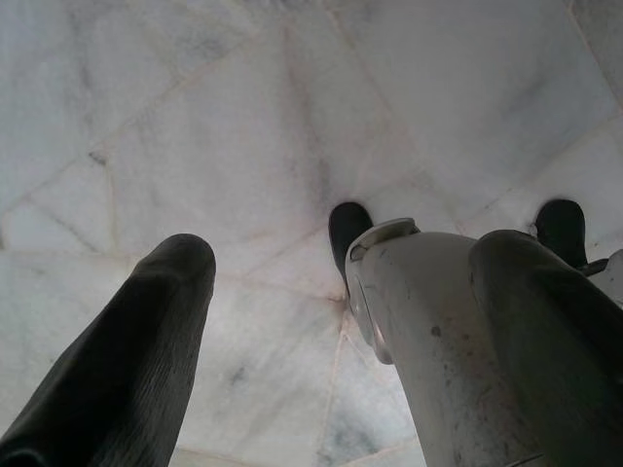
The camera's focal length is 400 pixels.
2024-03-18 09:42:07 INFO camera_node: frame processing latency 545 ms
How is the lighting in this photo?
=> The lighting is rather dim and soft, with no harsh glare.
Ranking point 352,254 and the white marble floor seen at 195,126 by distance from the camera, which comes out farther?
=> the white marble floor seen at 195,126
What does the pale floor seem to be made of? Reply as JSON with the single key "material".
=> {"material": "marble"}
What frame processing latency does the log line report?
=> The log line reports a frame processing latency of 545 ms.
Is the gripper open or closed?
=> It's open
